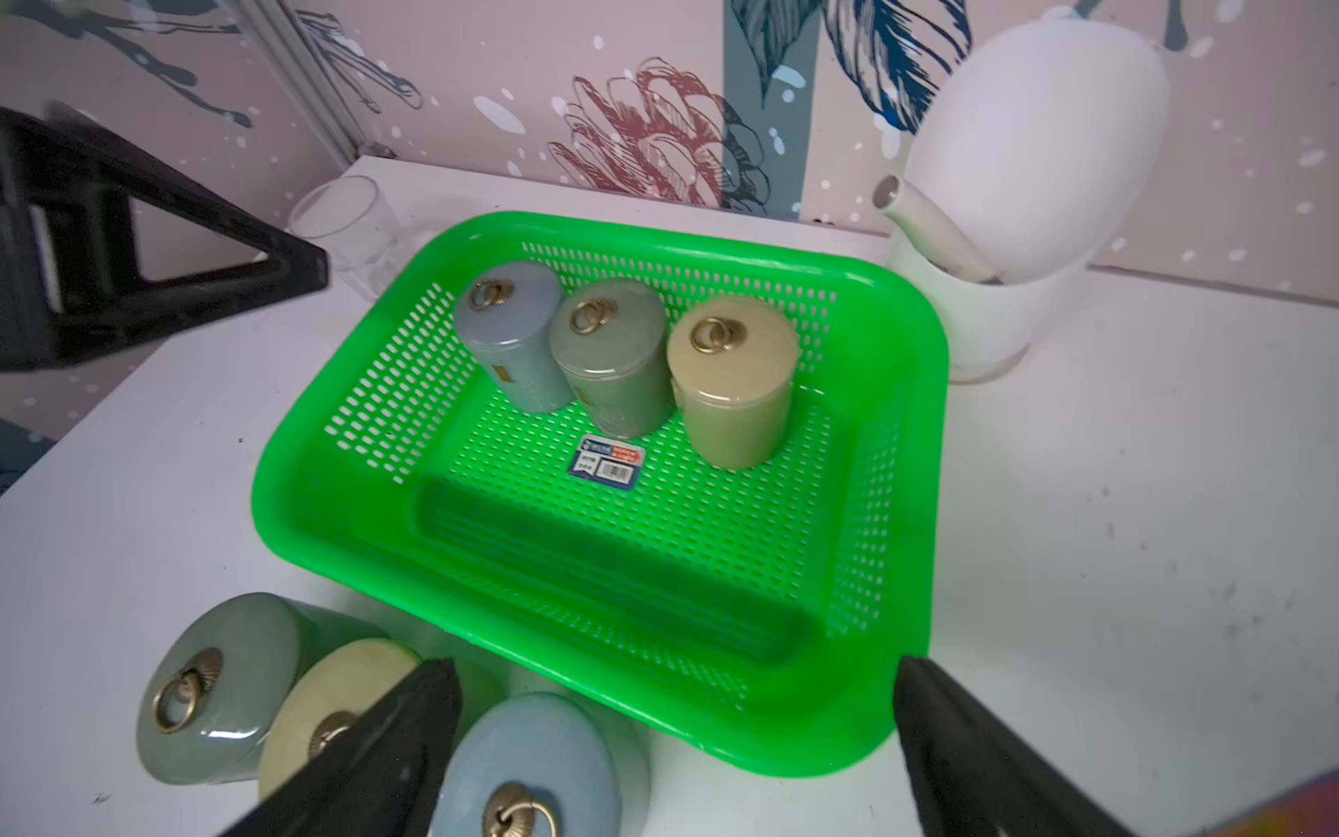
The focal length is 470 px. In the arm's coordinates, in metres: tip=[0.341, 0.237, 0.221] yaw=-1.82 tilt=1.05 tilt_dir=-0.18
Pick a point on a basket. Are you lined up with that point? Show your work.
Basket: pixel (722, 600)
Going straight down, the gripper lands at: (701, 714)
Offset right in the picture: about 0.011 m
Offset up in the picture: about 0.064 m
Picture right, in the arm's axes = (cos(yaw), sin(yaw)) = (cos(-1.82), sin(-1.82)) = (-0.247, -0.969)
Picture up, in the arm's axes = (-sin(yaw), cos(yaw)) = (0.969, -0.247)
Move = offset right * picture right + offset up * picture up = 0.011 * (-0.247, -0.969) + 0.064 * (0.969, -0.247) = (0.059, -0.026) m
Target = tip + move = (0.341, 0.237) + (0.059, -0.026) = (0.400, 0.211) m
Length of the move = sqrt(0.059^2 + (-0.026)^2) = 0.064 m
Lined up (within 0.02 m)? 0.064 >= 0.02, so no
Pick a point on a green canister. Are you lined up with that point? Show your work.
Green canister: pixel (607, 329)
Going straight down, the gripper lands at: (701, 714)
Offset right in the picture: about -0.057 m
Offset up in the picture: about 0.199 m
Picture right, in the arm's axes = (cos(yaw), sin(yaw)) = (cos(-1.82), sin(-1.82)) = (-0.247, -0.969)
Picture up, in the arm's axes = (-sin(yaw), cos(yaw)) = (0.969, -0.247)
Move = offset right * picture right + offset up * picture up = -0.057 * (-0.247, -0.969) + 0.199 * (0.969, -0.247) = (0.207, 0.006) m
Target = tip + move = (0.341, 0.237) + (0.207, 0.006) = (0.548, 0.243) m
Length of the move = sqrt(0.207^2 + 0.006^2) = 0.207 m
Lined up (within 0.02 m)? 0.207 >= 0.02, so no
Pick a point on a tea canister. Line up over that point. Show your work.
Tea canister: pixel (732, 341)
Going straight down, the gripper lands at: (701, 714)
Offset right in the picture: about 0.023 m
Offset up in the picture: about 0.181 m
Picture right, in the arm's axes = (cos(yaw), sin(yaw)) = (cos(-1.82), sin(-1.82)) = (-0.247, -0.969)
Picture up, in the arm's axes = (-sin(yaw), cos(yaw)) = (0.969, -0.247)
Move = offset right * picture right + offset up * picture up = 0.023 * (-0.247, -0.969) + 0.181 * (0.969, -0.247) = (0.170, -0.067) m
Target = tip + move = (0.341, 0.237) + (0.170, -0.067) = (0.511, 0.170) m
Length of the move = sqrt(0.170^2 + (-0.067)^2) = 0.183 m
Already lined up (within 0.02 m)? 0.183 >= 0.02, so no
